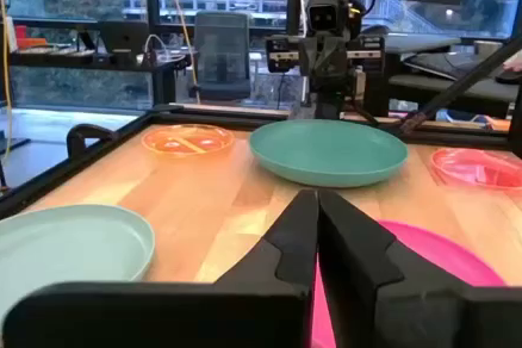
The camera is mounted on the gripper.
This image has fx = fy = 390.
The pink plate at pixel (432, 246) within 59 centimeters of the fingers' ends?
yes
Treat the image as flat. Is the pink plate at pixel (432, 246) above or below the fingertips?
below
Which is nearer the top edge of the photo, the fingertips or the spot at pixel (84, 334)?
the fingertips
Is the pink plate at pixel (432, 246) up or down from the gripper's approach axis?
down
